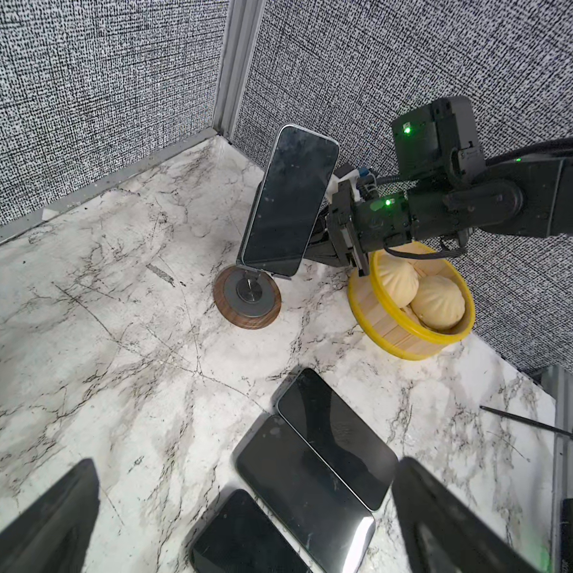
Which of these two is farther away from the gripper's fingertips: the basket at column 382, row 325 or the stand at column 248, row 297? The basket.
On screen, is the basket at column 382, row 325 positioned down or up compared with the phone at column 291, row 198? Down.
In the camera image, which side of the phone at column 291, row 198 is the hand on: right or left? Left.
